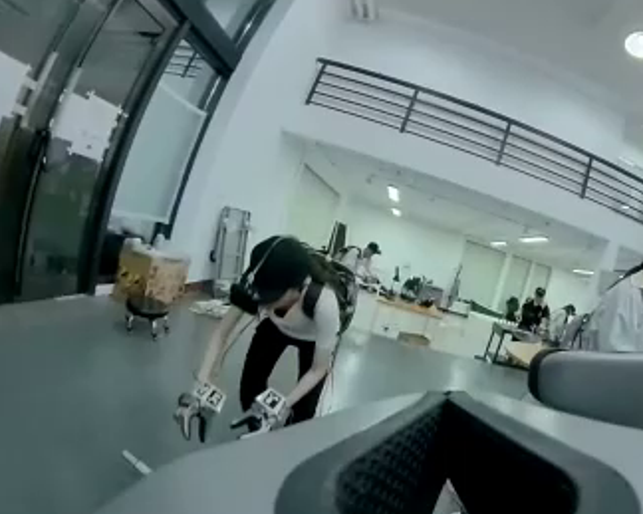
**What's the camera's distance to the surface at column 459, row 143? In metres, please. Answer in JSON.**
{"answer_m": 3.99}

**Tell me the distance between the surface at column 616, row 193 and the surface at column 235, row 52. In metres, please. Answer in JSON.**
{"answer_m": 6.10}

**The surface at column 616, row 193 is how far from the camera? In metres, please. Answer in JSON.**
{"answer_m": 3.36}

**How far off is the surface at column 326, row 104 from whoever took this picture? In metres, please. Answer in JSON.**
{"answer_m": 4.46}

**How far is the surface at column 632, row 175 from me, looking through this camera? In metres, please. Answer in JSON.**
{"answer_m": 3.15}

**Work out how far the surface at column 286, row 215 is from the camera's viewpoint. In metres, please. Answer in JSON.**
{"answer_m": 5.58}

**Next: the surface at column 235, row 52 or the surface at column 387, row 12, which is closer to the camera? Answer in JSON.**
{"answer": "surface at column 235, row 52"}

